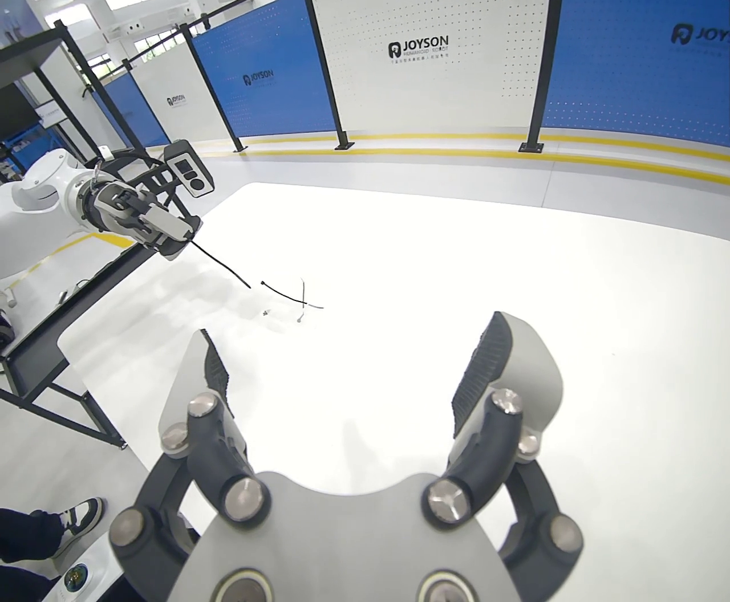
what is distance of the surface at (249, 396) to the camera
Approx. 33.2 cm

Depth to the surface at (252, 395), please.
Approx. 33.2 cm

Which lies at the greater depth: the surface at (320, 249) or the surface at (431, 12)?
The surface at (431, 12)

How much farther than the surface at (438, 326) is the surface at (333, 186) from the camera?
Approx. 150.5 cm

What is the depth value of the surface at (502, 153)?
Approx. 158.2 cm

